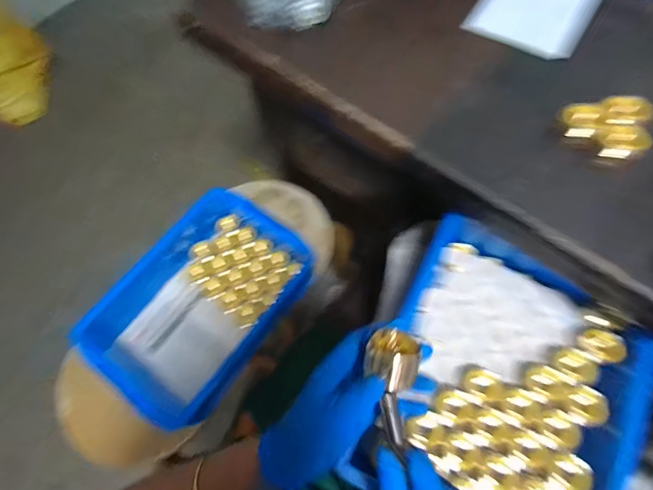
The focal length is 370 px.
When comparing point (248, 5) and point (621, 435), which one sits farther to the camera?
point (248, 5)

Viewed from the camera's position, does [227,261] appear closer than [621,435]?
No

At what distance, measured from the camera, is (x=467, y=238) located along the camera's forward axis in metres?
0.548

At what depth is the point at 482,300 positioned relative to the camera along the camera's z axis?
487 mm

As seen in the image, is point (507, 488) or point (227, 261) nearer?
point (507, 488)

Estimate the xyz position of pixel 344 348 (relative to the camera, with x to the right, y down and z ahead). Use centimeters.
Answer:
(1.6, 9.0, 31.9)

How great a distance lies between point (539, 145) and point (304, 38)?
33.6 cm

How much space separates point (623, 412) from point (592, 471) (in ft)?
0.230

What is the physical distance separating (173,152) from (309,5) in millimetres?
1169

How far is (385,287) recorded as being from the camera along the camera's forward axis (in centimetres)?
56.3

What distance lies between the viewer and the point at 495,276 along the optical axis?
1.603 feet

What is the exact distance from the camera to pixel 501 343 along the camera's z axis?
1.558 feet

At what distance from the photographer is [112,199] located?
4.981ft

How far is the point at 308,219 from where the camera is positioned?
752mm

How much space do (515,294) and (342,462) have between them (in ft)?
0.989

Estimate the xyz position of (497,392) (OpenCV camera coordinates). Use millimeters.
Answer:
(196, 169, 422)

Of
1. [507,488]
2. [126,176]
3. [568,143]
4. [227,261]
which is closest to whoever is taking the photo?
[507,488]

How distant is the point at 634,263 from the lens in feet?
1.344

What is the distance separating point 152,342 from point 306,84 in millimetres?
514

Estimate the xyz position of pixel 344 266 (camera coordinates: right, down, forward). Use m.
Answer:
(0.045, 0.053, 0.891)

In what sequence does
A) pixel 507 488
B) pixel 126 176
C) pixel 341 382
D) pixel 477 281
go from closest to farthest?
pixel 341 382 < pixel 507 488 < pixel 477 281 < pixel 126 176

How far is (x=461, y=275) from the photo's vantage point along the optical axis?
1.618 ft

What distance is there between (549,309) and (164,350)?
62.8cm
